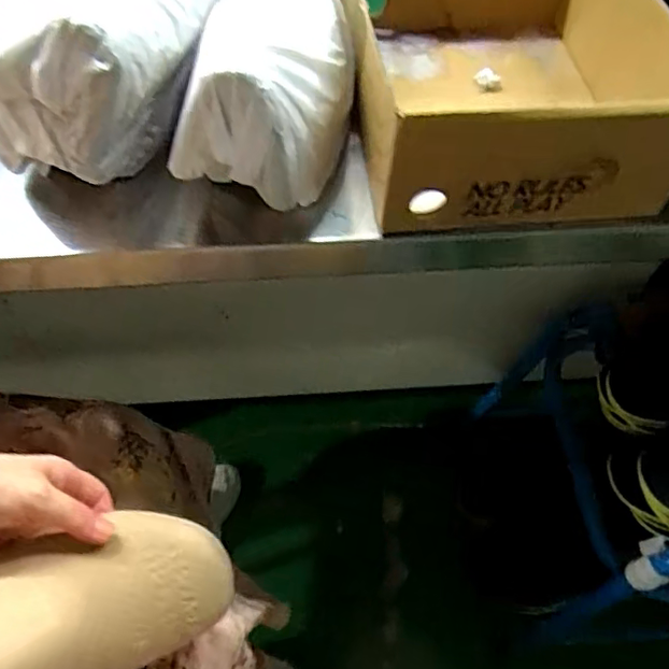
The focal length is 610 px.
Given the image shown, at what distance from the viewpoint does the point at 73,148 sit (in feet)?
1.292

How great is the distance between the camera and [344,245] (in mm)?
456

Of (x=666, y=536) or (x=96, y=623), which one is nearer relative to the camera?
(x=96, y=623)

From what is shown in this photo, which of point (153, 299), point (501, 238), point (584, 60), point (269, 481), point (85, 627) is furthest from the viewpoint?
point (269, 481)

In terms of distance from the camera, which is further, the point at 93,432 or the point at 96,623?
the point at 93,432

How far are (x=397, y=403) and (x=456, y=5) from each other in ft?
2.450

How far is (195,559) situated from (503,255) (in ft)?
1.051

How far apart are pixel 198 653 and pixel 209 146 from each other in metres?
0.383

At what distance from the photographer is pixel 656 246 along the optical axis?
0.478 meters

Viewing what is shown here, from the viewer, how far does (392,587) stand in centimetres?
101.7

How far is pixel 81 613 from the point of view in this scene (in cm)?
37.0

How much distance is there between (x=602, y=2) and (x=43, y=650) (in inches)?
24.24

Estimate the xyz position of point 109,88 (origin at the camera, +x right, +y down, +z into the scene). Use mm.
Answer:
(-128, -139, 350)

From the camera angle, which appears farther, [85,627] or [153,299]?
[153,299]

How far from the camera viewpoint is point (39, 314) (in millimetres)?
713

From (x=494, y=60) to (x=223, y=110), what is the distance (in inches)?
11.81

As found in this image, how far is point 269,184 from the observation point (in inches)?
15.97

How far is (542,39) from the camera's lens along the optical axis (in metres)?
0.585

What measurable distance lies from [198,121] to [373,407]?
85.4 cm

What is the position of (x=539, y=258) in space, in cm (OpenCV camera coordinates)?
(15.8, -5.8, 48.2)

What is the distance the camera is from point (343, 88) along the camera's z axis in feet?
1.482

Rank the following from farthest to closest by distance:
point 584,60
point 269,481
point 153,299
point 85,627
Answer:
point 269,481 → point 153,299 → point 584,60 → point 85,627

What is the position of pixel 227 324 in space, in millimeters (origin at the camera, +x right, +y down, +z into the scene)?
(-125, -11, 704)
